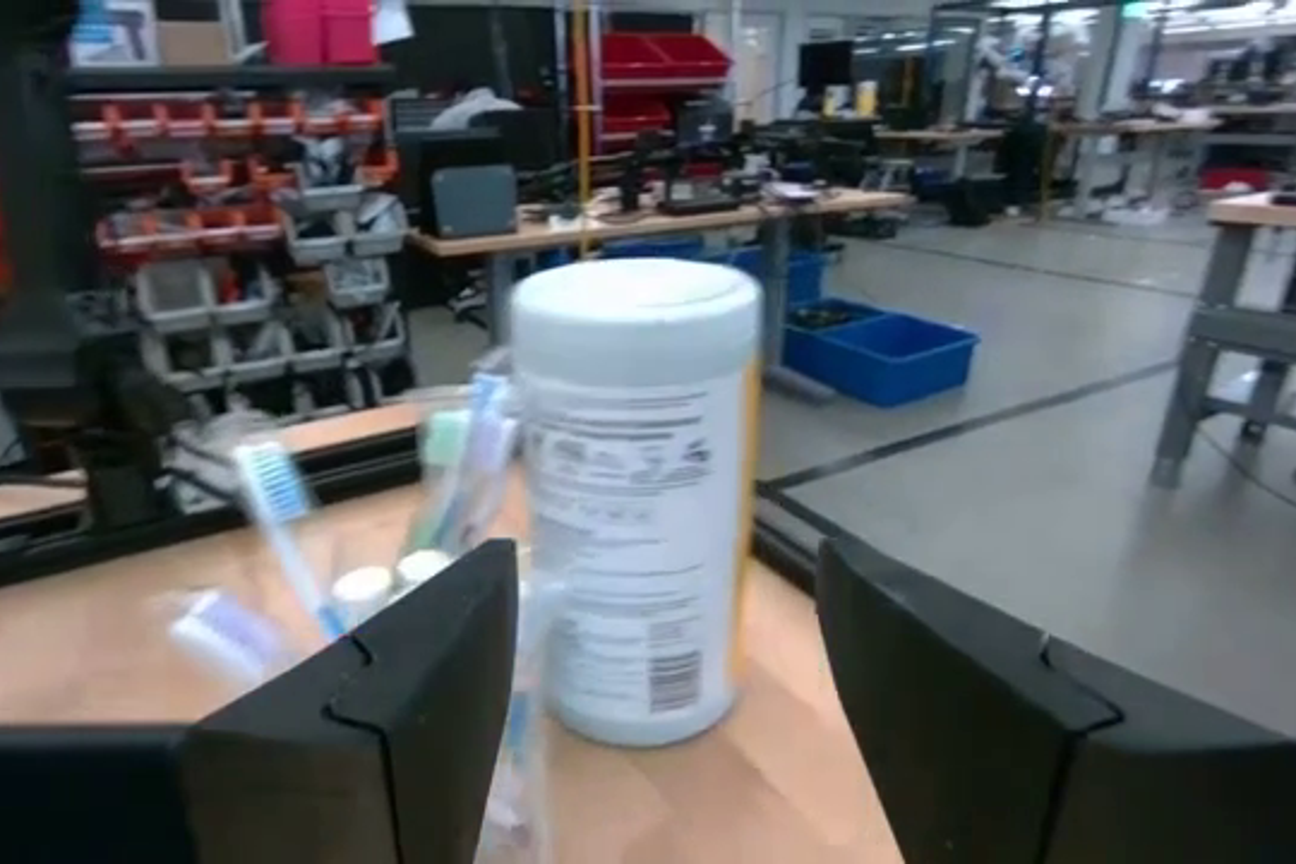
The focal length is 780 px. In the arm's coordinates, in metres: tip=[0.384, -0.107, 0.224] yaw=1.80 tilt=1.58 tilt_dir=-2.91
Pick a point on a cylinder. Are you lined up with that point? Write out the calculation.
Cylinder: pixel (632, 332)
Where the gripper would land if lowered vertically: below the picture
Error right in the picture ≈ 0.003 m
Error up in the picture ≈ 0.185 m
Picture right, in the arm's axes = (cos(yaw), sin(yaw)) = (cos(1.80), sin(1.80)) = (-0.227, 0.974)
Picture up, in the arm's axes = (-sin(yaw), cos(yaw)) = (-0.974, -0.227)
Move = error right × picture right + error up × picture up = 0.003 × (-0.227, 0.974) + 0.185 × (-0.974, -0.227) = (-0.181, -0.039) m
Goal = tip + move = (0.384, -0.107) + (-0.181, -0.039) = (0.203, -0.146) m
Length of the move = √((-0.181)² + (-0.039)²) = 0.185 m
Lined up (within 0.02 m)? 0.185 ≥ 0.02, so no
